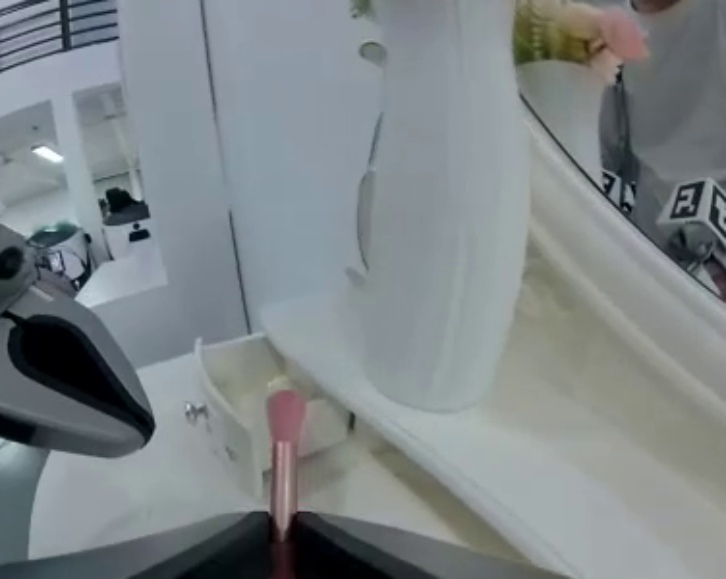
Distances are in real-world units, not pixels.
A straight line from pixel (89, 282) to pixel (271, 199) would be 97.3 cm long.
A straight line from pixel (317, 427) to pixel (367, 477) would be 6.2 cm long.
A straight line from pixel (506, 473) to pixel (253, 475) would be 17.2 cm long.
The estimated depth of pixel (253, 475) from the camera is 17.8 cm.
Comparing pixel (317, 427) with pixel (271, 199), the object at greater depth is pixel (271, 199).
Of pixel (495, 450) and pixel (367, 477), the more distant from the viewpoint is pixel (367, 477).
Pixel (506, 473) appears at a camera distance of 12.9 cm.
